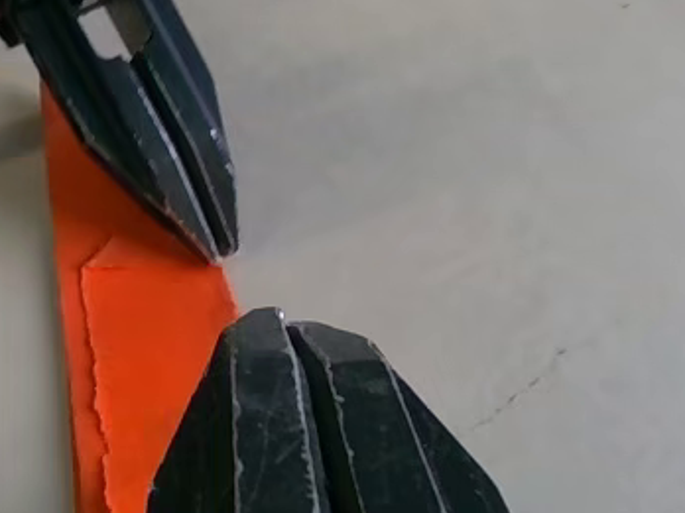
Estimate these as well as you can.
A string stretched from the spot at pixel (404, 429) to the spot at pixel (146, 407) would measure 0.098 meters.
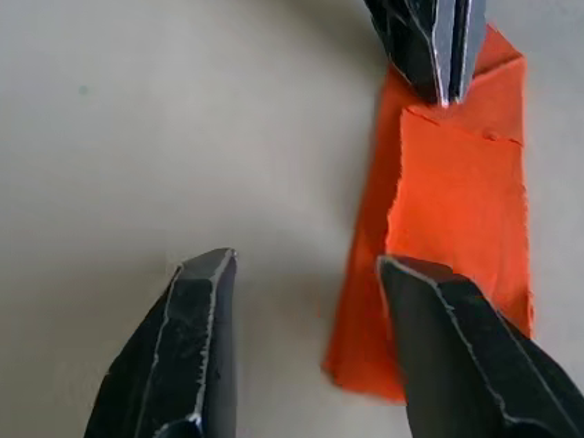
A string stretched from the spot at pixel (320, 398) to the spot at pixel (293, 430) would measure 0.009 meters.
